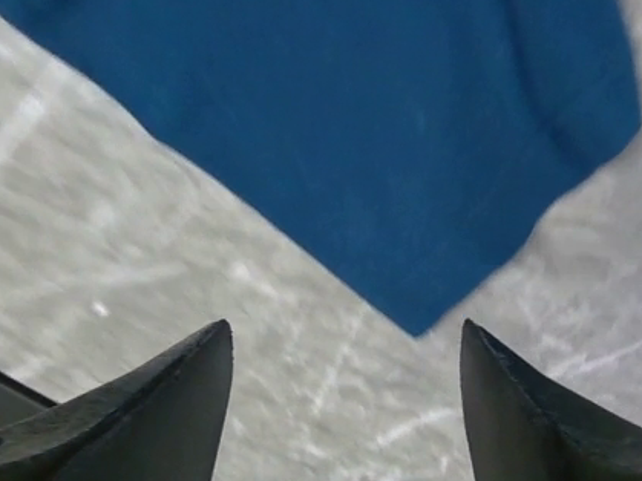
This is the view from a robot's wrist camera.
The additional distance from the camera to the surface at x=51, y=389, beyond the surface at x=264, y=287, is 59 mm.
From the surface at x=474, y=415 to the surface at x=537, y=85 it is 133 mm.
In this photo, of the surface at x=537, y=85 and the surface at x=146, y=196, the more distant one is the surface at x=146, y=196.
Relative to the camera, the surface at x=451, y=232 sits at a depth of 237 mm.
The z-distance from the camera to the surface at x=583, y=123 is 209 mm.
